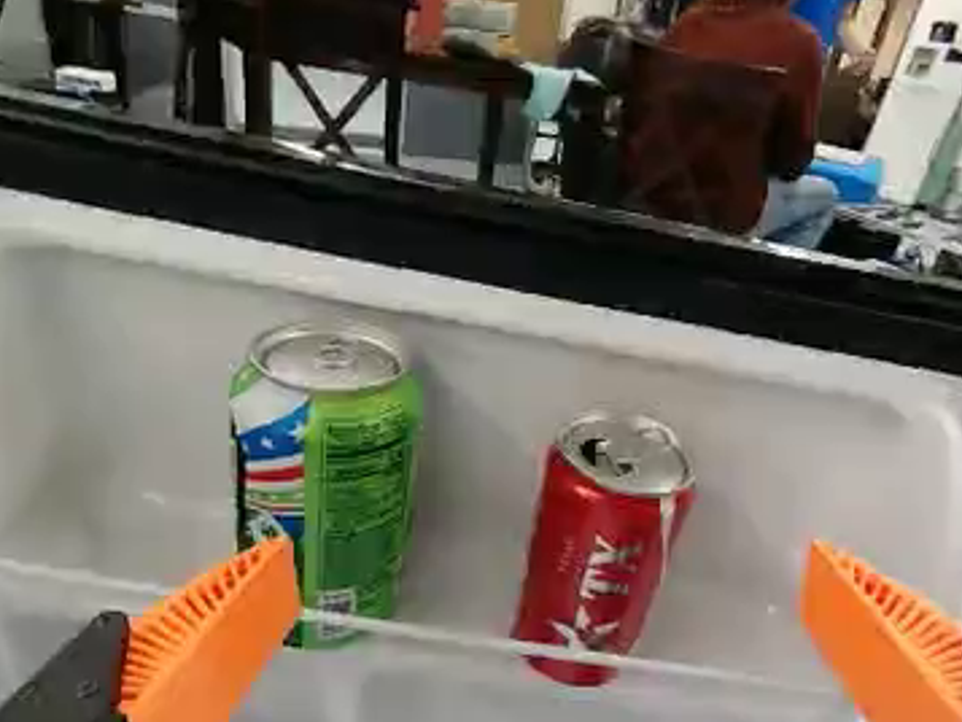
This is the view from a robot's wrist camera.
If you sort the green can located at <330, 475> and the red can located at <604, 550> by negative x ascending, which is at index 0, the red can located at <604, 550> or the green can located at <330, 475>? Format: JSON
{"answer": "the red can"}
If the green can located at <330, 475> gets towed away from the middle of the image, which side goes last, left or right? Format: JSON
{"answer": "right"}
